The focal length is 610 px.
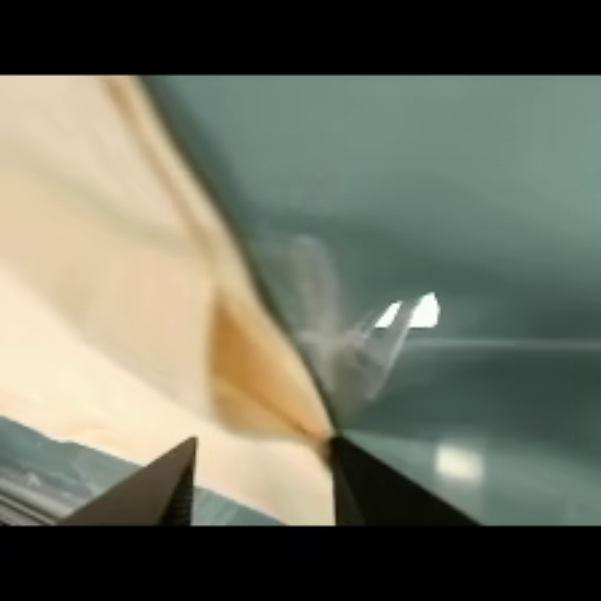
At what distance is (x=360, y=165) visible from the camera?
0.12 m

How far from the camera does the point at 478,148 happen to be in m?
0.10

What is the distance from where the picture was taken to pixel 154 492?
0.487 feet

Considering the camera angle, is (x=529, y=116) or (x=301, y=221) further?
(x=301, y=221)

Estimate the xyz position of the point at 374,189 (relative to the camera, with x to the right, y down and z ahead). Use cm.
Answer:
(2.2, -2.8, 11.8)

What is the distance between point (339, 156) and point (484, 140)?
0.03 meters

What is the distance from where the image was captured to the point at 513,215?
0.11 metres

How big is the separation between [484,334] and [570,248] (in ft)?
0.09

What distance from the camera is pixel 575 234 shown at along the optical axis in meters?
0.10

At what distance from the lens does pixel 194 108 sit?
127 mm

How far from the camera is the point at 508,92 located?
9.4 cm

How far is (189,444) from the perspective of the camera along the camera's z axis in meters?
0.19

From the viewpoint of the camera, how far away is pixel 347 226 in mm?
128

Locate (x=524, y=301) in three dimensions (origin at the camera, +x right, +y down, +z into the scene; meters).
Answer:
(0.051, -0.006, 0.118)

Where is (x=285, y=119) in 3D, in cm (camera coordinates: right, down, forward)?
(0.5, -4.0, 11.6)

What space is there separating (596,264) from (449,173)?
29 millimetres
